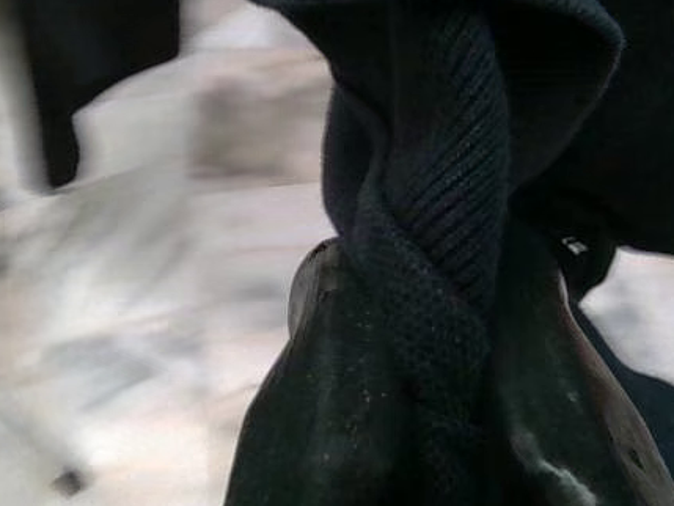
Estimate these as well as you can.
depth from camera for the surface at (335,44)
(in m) Looks like 0.064 meters.
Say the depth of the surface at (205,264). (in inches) Depth: 37.8 inches.
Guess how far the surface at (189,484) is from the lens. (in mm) Roughly 834 millimeters from the viewpoint.
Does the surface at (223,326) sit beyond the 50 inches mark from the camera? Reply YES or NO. NO
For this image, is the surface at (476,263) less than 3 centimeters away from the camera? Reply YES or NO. NO
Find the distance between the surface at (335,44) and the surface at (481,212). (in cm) 2.3 centimeters or so.
